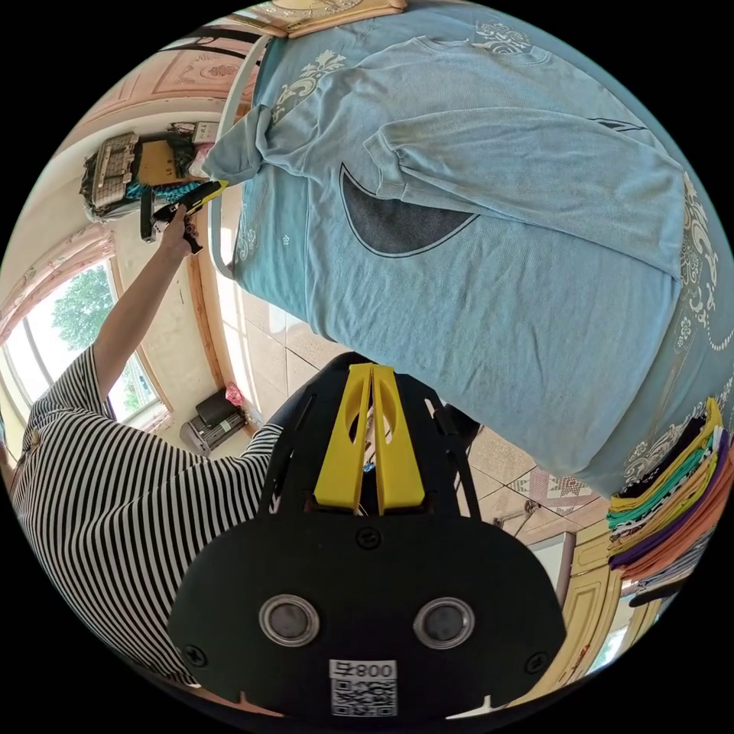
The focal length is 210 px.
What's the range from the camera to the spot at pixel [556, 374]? 0.9 ft
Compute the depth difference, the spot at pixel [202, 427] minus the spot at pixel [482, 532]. 9.0 ft
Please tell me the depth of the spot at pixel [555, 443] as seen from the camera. 1.0 ft
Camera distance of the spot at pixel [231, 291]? 5.6 ft
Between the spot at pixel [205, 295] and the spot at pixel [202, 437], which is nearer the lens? The spot at pixel [205, 295]
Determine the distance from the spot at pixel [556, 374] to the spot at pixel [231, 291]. 7.5 ft
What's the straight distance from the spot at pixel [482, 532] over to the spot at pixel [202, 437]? 12.9 ft
